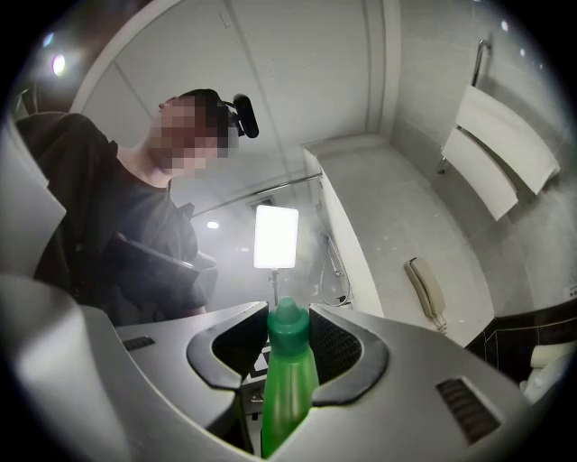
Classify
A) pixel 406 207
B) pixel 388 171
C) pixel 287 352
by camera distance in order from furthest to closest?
pixel 388 171 → pixel 406 207 → pixel 287 352

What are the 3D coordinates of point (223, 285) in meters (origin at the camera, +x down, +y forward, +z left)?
(0.602, 1.384, 0.765)

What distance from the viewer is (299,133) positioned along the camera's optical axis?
75.8 cm

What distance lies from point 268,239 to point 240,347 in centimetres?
80.7

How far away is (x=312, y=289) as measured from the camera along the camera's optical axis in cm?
92.9

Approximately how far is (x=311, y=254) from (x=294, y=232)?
0.877 ft

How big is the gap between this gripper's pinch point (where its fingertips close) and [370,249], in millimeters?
493

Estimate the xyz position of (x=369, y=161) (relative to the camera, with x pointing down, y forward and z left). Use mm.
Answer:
(-428, 715, -476)

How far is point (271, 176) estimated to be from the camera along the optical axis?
1.008m

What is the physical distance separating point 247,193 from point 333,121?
2.758ft

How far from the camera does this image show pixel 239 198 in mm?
904

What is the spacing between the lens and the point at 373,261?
0.462 meters

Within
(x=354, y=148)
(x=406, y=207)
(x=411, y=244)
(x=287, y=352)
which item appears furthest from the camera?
(x=354, y=148)

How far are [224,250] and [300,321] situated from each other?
1.733m

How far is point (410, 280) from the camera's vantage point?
385 mm

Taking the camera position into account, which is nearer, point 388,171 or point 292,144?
point 388,171

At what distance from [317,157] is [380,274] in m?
0.774

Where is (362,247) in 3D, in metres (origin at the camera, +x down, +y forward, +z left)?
(0.061, 0.497, -0.280)

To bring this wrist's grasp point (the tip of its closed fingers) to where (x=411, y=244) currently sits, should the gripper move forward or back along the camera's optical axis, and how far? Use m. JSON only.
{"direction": "forward", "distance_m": 0.339}

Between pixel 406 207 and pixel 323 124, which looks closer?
pixel 406 207

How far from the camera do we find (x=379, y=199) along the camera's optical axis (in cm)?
57.9

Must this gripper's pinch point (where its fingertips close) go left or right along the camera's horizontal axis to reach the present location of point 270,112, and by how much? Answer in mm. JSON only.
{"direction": "left", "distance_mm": 112}

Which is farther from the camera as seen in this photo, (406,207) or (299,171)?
(299,171)

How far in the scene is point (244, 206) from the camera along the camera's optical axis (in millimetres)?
1210

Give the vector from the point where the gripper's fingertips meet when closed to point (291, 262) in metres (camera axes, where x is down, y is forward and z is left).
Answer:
(0.148, 0.787, -0.010)

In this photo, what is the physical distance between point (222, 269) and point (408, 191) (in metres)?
1.819

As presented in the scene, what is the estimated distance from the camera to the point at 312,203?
1269mm
